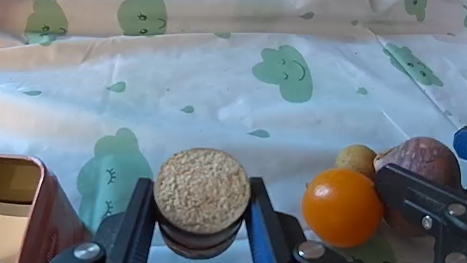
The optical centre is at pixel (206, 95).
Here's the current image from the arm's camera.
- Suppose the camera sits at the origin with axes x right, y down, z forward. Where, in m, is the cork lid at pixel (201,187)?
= (0.001, 0.027, 0.106)
